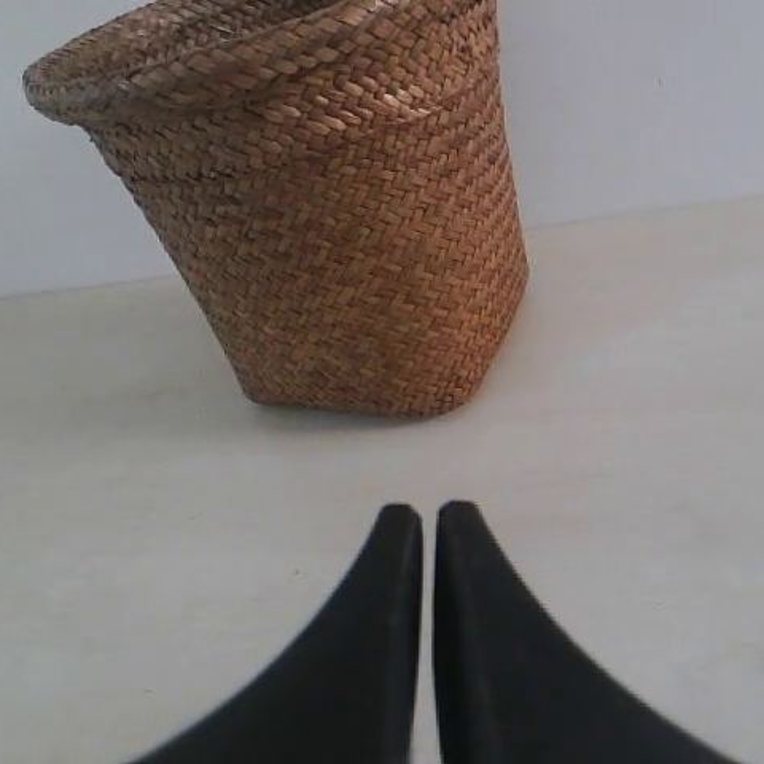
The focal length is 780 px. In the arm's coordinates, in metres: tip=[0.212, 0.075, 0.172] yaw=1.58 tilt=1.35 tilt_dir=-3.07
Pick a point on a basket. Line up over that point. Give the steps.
Basket: at (309, 209)
Going straight down, the gripper lands: below the picture
Error right in the picture ≈ -0.071 m
Error up in the picture ≈ 0.265 m
Picture right, in the arm's axes = (cos(yaw), sin(yaw)) = (cos(1.58), sin(1.58)) = (-0.009, 1.000)
Picture up, in the arm's axes = (-sin(yaw), cos(yaw)) = (-1.000, -0.009)
Move = error right × picture right + error up × picture up = -0.071 × (-0.009, 1.000) + 0.265 × (-1.000, -0.009) = (-0.264, -0.073) m
New position = tip + move = (0.212, 0.075) + (-0.264, -0.073) = (-0.052, 0.002) m
Length of the move = √((-0.264)² + (-0.073)²) = 0.274 m
Lined up to begin with (within 0.02 m)? 0.274 ≥ 0.02, so no
